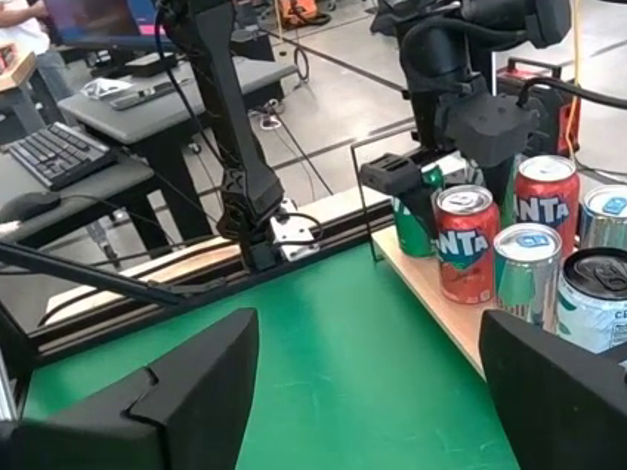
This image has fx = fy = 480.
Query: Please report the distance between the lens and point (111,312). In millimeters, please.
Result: 718
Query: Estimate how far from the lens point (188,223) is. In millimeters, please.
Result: 1121
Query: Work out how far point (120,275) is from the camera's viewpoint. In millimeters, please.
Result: 655
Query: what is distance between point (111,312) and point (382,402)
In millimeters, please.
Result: 435
